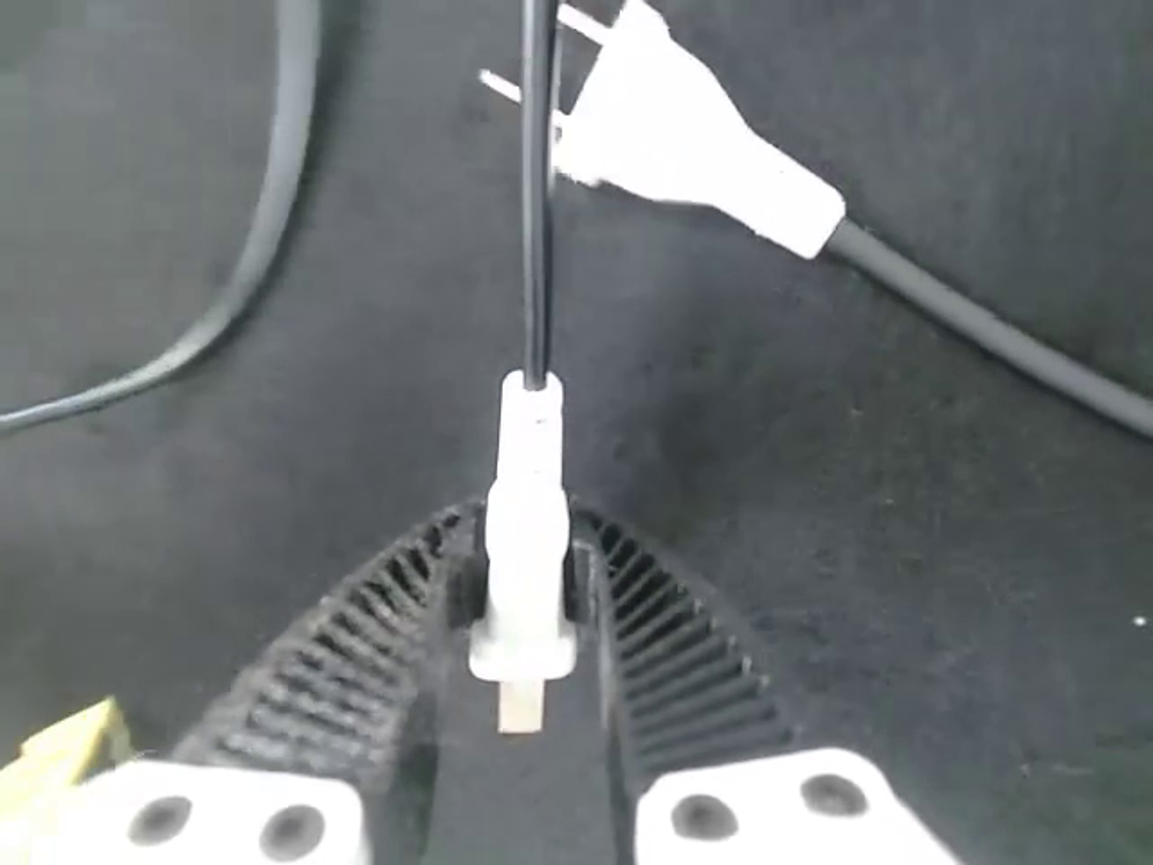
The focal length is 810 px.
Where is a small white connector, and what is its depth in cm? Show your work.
Pixel: (523, 647)
Edge pixels: (523, 375), (523, 732)
Size in pixels = 732 − 375 = 357 px
Real size ≈ 5.3 cm
Distance from the camera = focal length × real size ÷ size in pixels = 810 × 5.3 ÷ 357 = 12.0 cm
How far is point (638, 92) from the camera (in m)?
0.13
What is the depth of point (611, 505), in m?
0.15
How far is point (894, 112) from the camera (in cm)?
12.6
